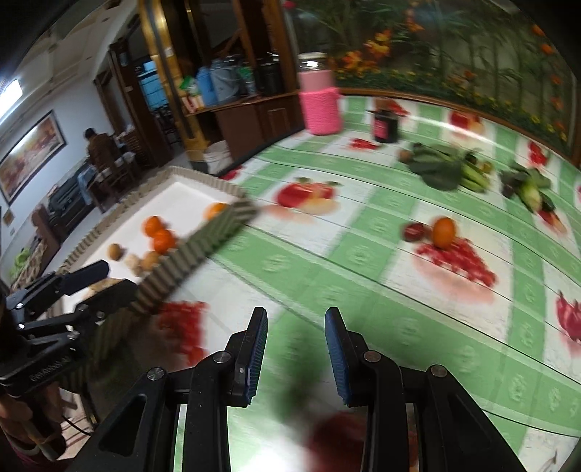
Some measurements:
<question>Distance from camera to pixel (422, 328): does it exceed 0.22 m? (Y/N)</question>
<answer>N</answer>
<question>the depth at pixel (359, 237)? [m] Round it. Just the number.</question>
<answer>0.22</answer>
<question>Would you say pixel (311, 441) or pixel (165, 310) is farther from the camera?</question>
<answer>pixel (165, 310)</answer>
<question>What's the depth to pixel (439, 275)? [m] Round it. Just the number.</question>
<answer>0.17</answer>
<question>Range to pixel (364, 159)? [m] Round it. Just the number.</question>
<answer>0.32</answer>
